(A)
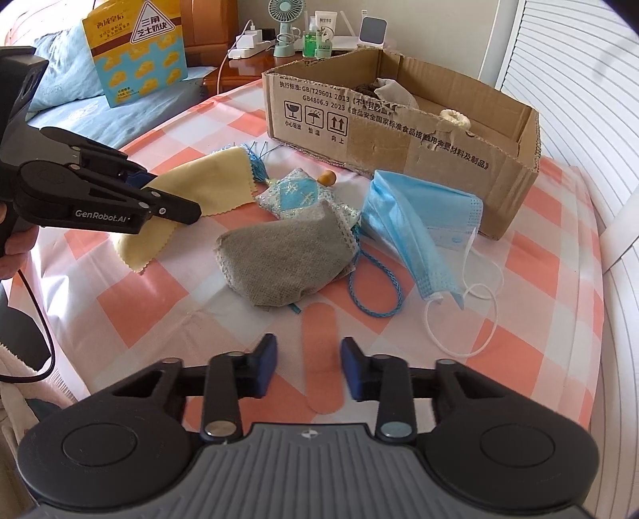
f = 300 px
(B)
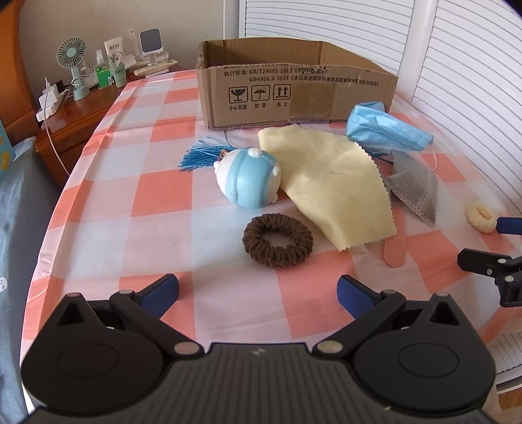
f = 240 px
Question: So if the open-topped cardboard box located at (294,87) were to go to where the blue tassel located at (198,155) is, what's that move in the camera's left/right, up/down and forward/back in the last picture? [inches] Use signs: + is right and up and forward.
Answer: -3.8, -3.1, -0.2

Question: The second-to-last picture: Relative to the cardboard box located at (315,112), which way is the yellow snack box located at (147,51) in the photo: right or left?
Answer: left

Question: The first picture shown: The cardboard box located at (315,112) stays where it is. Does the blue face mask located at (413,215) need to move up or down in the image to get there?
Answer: up

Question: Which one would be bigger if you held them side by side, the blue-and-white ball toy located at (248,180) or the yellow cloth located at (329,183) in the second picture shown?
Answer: yellow cloth

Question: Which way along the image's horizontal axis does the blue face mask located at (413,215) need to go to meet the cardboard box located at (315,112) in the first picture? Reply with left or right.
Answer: left

